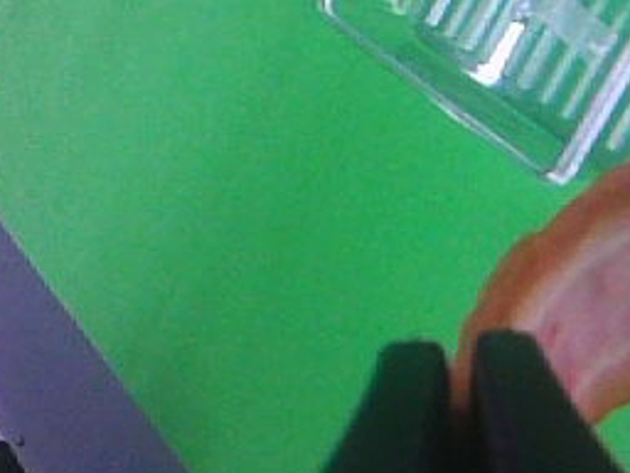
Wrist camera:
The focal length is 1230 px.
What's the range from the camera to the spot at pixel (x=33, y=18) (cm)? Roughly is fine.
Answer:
Roughly 66cm.
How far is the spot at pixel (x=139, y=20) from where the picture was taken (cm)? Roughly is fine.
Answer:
60cm from the camera.
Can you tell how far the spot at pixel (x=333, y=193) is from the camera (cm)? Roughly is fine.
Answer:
Close to 51cm.
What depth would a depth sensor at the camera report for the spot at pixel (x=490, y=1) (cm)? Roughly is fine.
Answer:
Roughly 46cm.
